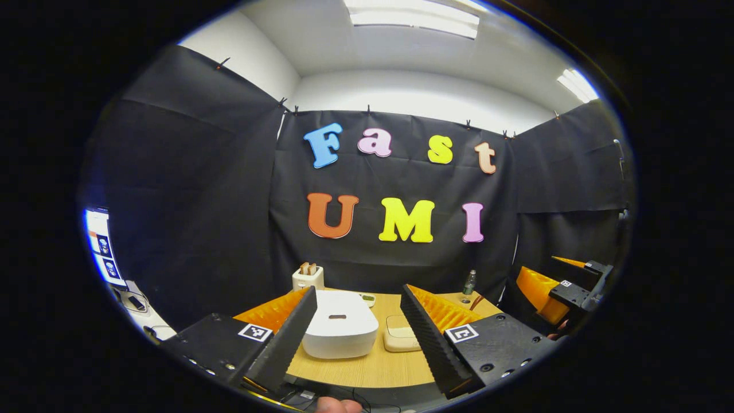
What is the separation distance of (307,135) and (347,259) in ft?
3.106

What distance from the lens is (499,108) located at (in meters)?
1.164

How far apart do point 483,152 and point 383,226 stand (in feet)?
2.940

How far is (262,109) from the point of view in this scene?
2.756 ft

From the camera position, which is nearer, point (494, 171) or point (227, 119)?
point (227, 119)

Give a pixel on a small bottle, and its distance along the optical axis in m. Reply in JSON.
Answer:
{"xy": [469, 282], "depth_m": 0.753}

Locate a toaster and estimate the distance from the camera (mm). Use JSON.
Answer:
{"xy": [308, 277], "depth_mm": 756}

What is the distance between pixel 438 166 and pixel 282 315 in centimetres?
116.5

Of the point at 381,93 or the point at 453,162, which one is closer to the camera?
the point at 453,162

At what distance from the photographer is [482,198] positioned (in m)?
0.987

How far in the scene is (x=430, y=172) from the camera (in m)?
1.066

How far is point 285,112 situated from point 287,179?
63.1cm

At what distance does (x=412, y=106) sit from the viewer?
1.430 m

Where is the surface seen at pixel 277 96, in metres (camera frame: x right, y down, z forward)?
(-0.846, -1.218, 1.275)

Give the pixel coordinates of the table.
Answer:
[373,367]

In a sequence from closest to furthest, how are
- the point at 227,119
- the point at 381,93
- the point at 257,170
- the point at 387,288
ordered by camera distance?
the point at 227,119, the point at 257,170, the point at 387,288, the point at 381,93

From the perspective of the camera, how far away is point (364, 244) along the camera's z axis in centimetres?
105.0

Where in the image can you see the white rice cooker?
(340, 330)

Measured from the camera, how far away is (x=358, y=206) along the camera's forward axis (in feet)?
3.532

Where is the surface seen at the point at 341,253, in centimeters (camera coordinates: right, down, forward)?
(-14.8, 29.8, 104.1)

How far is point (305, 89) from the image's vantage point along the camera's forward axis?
148.5 centimetres
